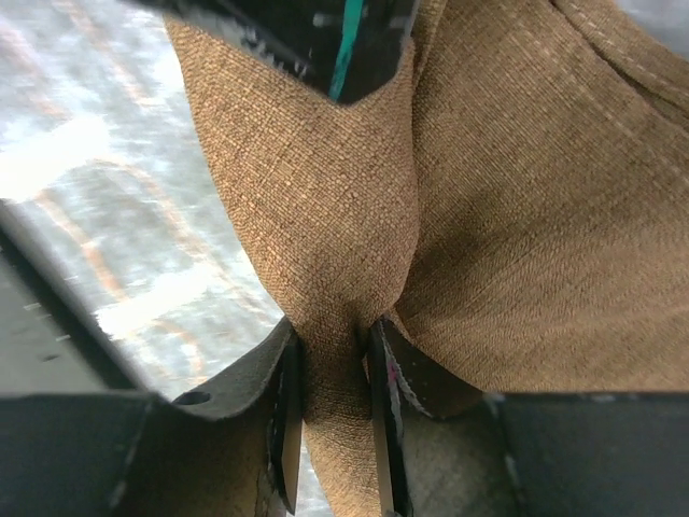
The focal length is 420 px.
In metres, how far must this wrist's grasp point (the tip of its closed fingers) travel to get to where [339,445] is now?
0.04

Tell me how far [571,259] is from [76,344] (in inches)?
8.05

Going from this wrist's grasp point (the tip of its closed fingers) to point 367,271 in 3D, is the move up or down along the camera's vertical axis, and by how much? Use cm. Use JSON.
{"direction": "up", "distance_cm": 1.7}

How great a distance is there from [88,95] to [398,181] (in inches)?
4.37

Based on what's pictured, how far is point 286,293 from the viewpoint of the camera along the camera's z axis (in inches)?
4.39

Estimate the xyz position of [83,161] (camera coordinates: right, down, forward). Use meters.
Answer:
(-0.094, -0.036, 0.151)

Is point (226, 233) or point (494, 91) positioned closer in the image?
point (494, 91)

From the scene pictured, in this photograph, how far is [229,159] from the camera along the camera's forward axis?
10.5 centimetres

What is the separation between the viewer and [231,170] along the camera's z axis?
0.347 feet

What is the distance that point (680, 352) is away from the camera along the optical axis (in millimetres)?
139

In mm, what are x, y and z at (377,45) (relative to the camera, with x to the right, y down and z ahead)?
(5, -32, 63)

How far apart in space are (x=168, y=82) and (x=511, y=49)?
0.10m

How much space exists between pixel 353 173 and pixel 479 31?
5.5 centimetres

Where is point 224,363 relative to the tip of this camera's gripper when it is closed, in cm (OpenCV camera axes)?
(-4.8, 2.4, 3.0)

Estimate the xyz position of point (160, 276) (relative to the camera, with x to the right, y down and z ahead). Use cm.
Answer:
(-7.2, 0.7, 16.6)

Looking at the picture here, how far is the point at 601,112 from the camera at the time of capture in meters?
0.12

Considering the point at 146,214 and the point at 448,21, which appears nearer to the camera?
the point at 448,21

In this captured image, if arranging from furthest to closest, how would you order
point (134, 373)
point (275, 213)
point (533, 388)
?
point (134, 373)
point (533, 388)
point (275, 213)

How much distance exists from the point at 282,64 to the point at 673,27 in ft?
0.36

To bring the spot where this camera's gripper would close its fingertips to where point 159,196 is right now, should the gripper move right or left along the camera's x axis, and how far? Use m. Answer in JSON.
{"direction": "left", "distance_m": 0.064}

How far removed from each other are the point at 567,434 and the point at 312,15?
5.6cm

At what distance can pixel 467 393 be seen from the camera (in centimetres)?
7.6

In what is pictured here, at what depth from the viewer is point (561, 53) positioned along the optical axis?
0.372 feet

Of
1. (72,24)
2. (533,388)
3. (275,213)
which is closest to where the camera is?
(275,213)

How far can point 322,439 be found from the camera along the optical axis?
12.9cm

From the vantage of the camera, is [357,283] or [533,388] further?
[533,388]

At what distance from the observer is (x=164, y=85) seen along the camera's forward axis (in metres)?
0.14
